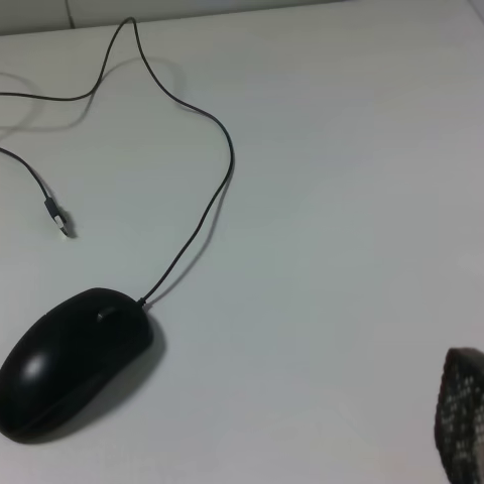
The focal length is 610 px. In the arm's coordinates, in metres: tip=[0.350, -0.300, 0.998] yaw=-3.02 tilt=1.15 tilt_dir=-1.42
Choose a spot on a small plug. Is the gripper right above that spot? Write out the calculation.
Small plug: pixel (49, 202)
Going straight down, the gripper lands: below the image
Gap right in the image ≈ -0.109 m
Gap up in the image ≈ 0.293 m
Image right, in the arm's axes = (cos(yaw), sin(yaw)) = (cos(-3.02), sin(-3.02)) = (-0.993, -0.121)
Image up, in the arm's axes = (-sin(yaw), cos(yaw)) = (0.121, -0.993)
Move = gap right × image right + gap up × image up = -0.109 × (-0.993, -0.121) + 0.293 × (0.121, -0.993) = (0.144, -0.278) m
New position = tip + move = (0.350, -0.300) + (0.144, -0.278) = (0.494, -0.578) m
Length of the move = √(0.144² + (-0.278)²) = 0.313 m
Lined up (within 0.02 m)? 0.313 ≥ 0.02, so no
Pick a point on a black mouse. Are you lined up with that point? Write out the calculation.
Black mouse: pixel (87, 338)
Going straight down, the gripper lands: below the image
Gap right in the image ≈ -0.067 m
Gap up in the image ≈ 0.156 m
Image right, in the arm's axes = (cos(yaw), sin(yaw)) = (cos(-3.02), sin(-3.02)) = (-0.993, -0.121)
Image up, in the arm's axes = (-sin(yaw), cos(yaw)) = (0.121, -0.993)
Move = gap right × image right + gap up × image up = -0.067 × (-0.993, -0.121) + 0.156 × (0.121, -0.993) = (0.085, -0.147) m
New position = tip + move = (0.350, -0.300) + (0.085, -0.147) = (0.435, -0.447) m
Length of the move = √(0.085² + (-0.147)²) = 0.170 m
Lined up (within 0.02 m)? 0.170 ≥ 0.02, so no
